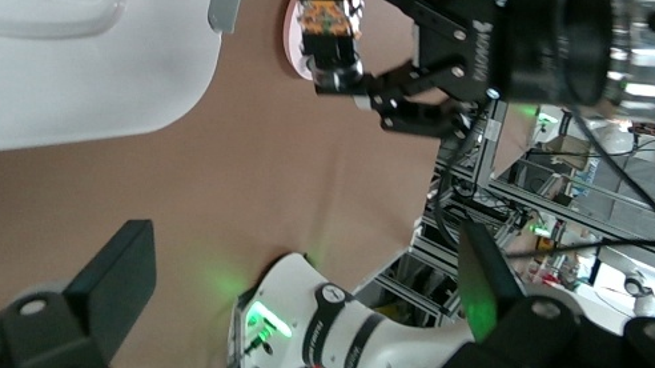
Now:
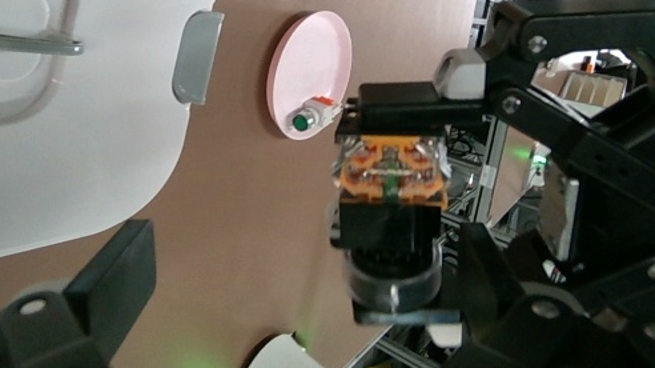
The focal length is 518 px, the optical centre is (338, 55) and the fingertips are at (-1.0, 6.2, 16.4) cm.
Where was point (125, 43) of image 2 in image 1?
out of view
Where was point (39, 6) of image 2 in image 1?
out of view
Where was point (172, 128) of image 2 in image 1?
[208, 50]
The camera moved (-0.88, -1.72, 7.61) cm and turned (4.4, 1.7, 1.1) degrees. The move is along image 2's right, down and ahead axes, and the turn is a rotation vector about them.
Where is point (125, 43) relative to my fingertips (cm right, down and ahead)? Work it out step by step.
Same point in image 1: out of view, so can't triangulate
Estimated depth ≈ 30.1 cm
Right of the camera = (x - centre x) × depth / focal length = (125 - 338) × 30.1 / 518 = -12.4 cm
Down from the camera = (y - centre y) × depth / focal length = (43 - 55) × 30.1 / 518 = -0.7 cm
From the fingertips = (right, down, depth) - fingertips = (-12.4, -0.7, 30.1) - (-1.0, 6.2, 16.4) = (-11.4, -6.9, 13.7) cm
Would closing now pinch that exact spot? no
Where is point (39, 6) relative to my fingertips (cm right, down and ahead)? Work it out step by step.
Same point in image 1: out of view, so can't triangulate
Estimated depth ≈ 25.6 cm
Right of the camera = (x - centre x) × depth / focal length = (39 - 338) × 25.6 / 518 = -14.8 cm
Down from the camera = (y - centre y) × depth / focal length = (6 - 55) × 25.6 / 518 = -2.4 cm
From the fingertips = (right, down, depth) - fingertips = (-14.8, -2.4, 25.6) - (-1.0, 6.2, 16.4) = (-13.8, -8.6, 9.2) cm
Would closing now pinch that exact spot? no
